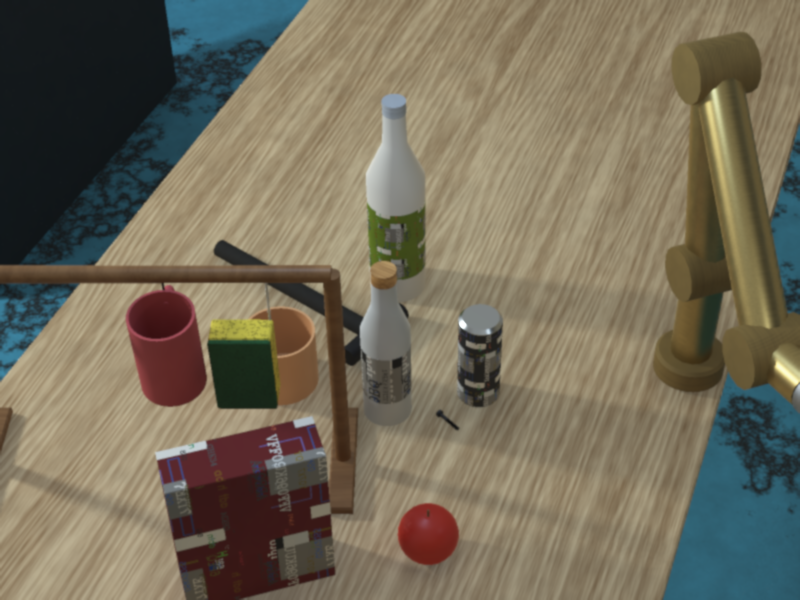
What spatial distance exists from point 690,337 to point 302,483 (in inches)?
21.72

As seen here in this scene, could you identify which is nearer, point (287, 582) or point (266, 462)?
point (266, 462)

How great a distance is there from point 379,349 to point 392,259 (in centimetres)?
23.1

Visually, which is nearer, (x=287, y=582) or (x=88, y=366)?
(x=287, y=582)

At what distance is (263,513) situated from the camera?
56.87 inches

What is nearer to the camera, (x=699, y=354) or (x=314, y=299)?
(x=699, y=354)

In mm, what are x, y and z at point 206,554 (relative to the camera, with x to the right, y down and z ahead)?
(-203, 267, 1461)

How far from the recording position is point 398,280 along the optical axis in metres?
1.851

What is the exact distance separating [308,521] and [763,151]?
1.018m

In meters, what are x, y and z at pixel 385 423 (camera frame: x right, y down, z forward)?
(-0.018, 0.152, 1.711)

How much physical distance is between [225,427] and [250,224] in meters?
0.391

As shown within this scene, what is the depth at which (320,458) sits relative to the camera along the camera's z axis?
141.4 cm

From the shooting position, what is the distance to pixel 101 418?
1731 millimetres

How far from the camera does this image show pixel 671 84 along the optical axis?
88.42 inches

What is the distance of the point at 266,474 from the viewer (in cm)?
140.6

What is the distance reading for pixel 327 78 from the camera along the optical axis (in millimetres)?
2274

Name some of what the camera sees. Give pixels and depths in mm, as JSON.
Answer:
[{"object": "bottle", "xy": [385, 351], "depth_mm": 1626}, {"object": "mug", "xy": [170, 357], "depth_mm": 1457}]

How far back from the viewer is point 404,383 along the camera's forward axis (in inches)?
65.97
